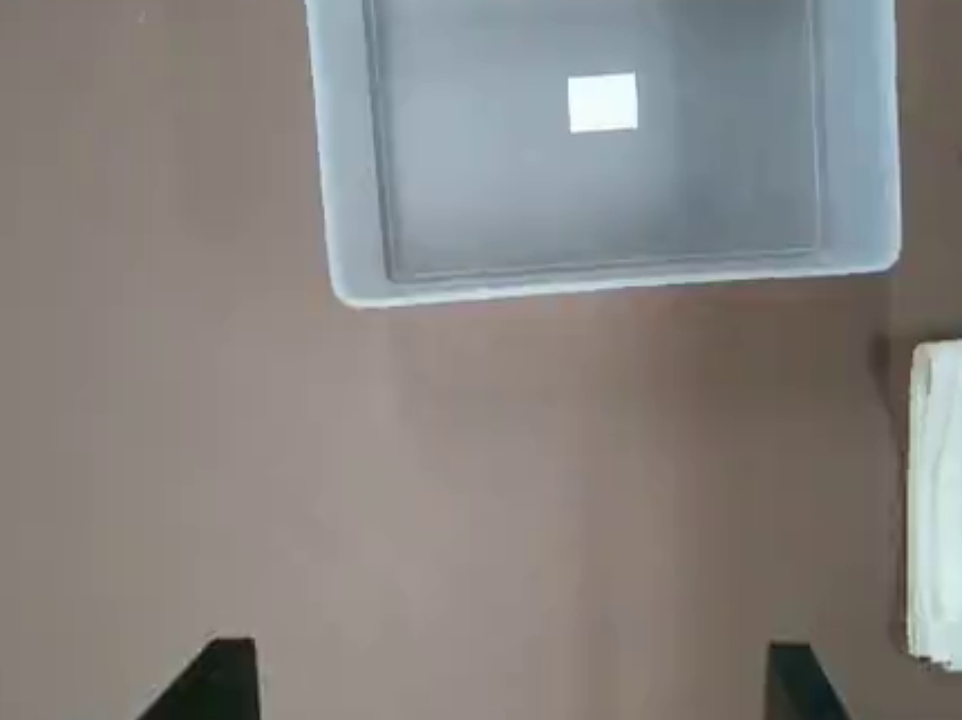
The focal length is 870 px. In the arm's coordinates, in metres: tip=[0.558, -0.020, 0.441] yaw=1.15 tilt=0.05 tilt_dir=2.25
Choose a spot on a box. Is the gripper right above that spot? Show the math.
Box: at (347, 253)
Where the gripper would land: (548, 393)
Offset right in the picture: about -0.119 m
Offset up in the picture: about 0.091 m
Picture right, in the arm's axes = (cos(yaw), sin(yaw)) = (cos(1.15), sin(1.15)) = (0.408, 0.913)
Picture up, in the arm's axes = (-sin(yaw), cos(yaw)) = (-0.913, 0.408)
Move = offset right * picture right + offset up * picture up = -0.119 * (0.408, 0.913) + 0.091 * (-0.913, 0.408) = (-0.132, -0.072) m
Goal = tip + move = (0.558, -0.020) + (-0.132, -0.072) = (0.426, -0.092) m
Distance to move = sqrt((-0.132)^2 + (-0.072)^2) = 0.150 m
Lined up (within 0.02 m)? 0.150 >= 0.02, so no
